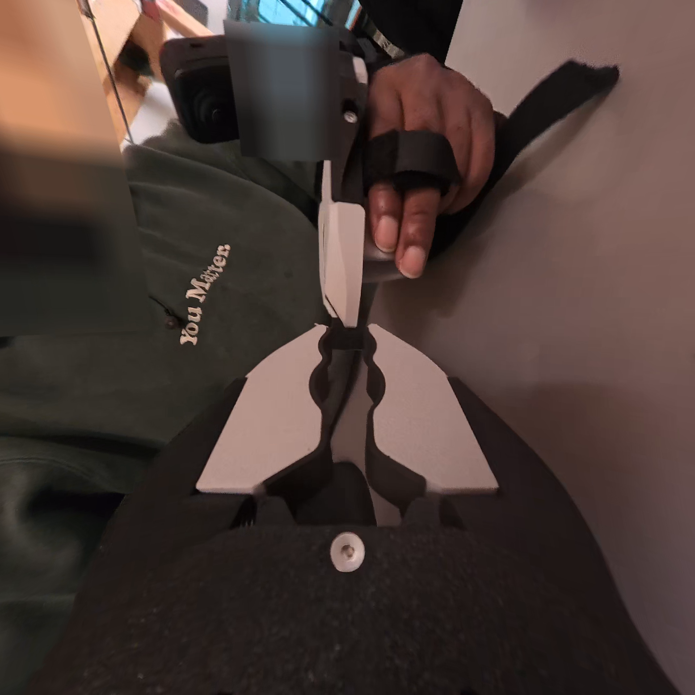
Q1. Distance of point (x=363, y=438) from the lens? Roughly is fine.
A1. 25 cm

Q2. Tell me which of point (x=350, y=506) and point (x=64, y=630) is more distant from the lens.
A2. point (x=350, y=506)

Q3. State how much farther from the camera point (x=18, y=630) is than point (x=627, y=57). Roughly is fine.
A3. 3 cm

Q4. How far from the camera would you say point (x=553, y=285) is? Roughly is fine.
A4. 15 cm

